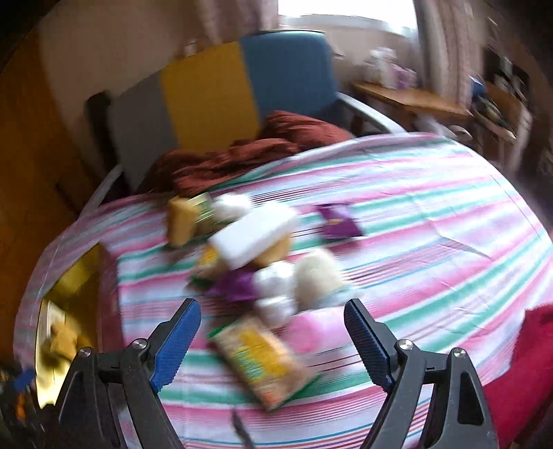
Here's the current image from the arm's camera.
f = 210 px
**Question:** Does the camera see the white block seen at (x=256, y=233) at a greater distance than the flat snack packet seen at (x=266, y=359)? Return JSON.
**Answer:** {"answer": true}

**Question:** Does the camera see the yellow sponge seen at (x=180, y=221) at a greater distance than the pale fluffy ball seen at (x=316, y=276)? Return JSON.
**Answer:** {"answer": true}

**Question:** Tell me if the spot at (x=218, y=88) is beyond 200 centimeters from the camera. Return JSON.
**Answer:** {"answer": false}

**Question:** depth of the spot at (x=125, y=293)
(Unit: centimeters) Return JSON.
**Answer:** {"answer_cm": 28.2}

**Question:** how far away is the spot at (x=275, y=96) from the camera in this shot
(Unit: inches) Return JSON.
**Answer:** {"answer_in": 29.5}

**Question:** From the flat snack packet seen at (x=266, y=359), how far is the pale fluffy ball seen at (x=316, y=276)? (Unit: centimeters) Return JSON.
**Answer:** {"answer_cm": 9.3}

